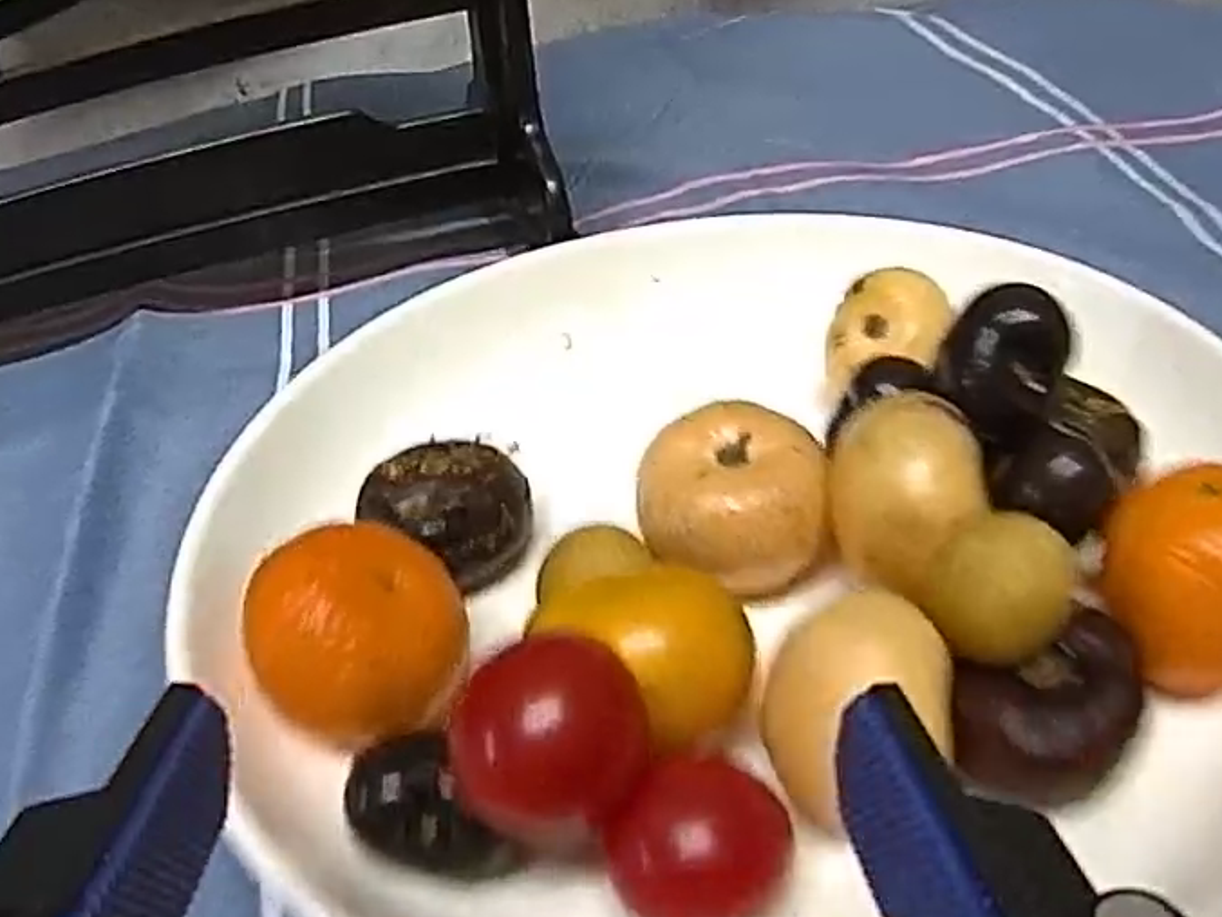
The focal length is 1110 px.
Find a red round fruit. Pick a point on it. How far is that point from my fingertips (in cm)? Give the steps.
Where the fingertips would meet: pixel (524, 697), depth: about 13.1 cm
Red round fruit: pixel (552, 718), depth: about 16.1 cm
Ahead = object depth - fingertip depth = 16.1 - 13.1 = 3.0 cm
Right of the fingertips: about 0.4 cm
Down from the fingertips: about 1.2 cm
Distance = sqrt(ahead^2 + right^2 + down^2) = sqrt(3.0^2 + 0.4^2 + 1.2^2) = 3.3 cm
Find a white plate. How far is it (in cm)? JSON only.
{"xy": [563, 351], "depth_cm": 31.0}
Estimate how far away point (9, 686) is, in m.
0.239
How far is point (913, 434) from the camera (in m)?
0.208
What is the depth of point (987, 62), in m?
0.450
